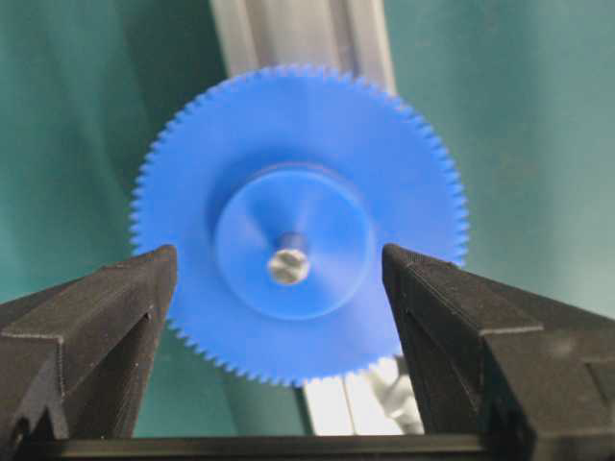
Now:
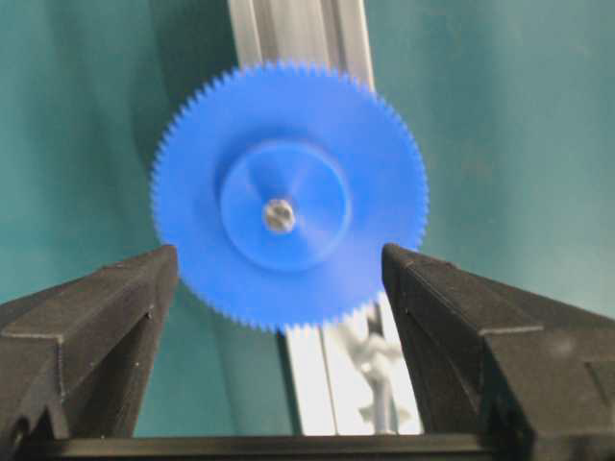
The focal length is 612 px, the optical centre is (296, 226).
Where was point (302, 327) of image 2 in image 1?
[322, 379]
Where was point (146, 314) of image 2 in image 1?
on the gripper
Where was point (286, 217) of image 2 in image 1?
[297, 265]
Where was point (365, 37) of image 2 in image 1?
[378, 27]
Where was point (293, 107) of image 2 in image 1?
[296, 122]
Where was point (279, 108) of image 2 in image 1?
[279, 124]
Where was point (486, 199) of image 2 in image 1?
[528, 207]
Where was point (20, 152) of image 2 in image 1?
out of view
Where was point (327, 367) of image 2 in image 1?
[352, 413]
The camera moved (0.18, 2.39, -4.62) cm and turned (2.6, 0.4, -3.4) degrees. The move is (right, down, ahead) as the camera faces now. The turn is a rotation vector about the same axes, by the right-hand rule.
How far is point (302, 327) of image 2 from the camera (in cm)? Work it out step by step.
Same point in image 1: (322, 379)
Lens distortion: small
Without the rotation = (322, 379) rotated by (-2.6, -0.4, 3.4) degrees = (308, 410)
Parallax in y = 410 − 327 = 83 px
Pixels from centre = 410 − 226 = 184 px
Depth = (focal length × move down − pixels from centre × move ahead) ÷ parallax = (612 × 2.39 − 184 × (-4.62)) ÷ 83 = (1462.68 − (-850.08)) ÷ 83 = 2312.76 ÷ 83 = 27.9 cm
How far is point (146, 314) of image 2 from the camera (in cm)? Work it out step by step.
Same point in image 1: it moves with the camera, so can't triangulate
Estimated depth ≈ 14.3 cm
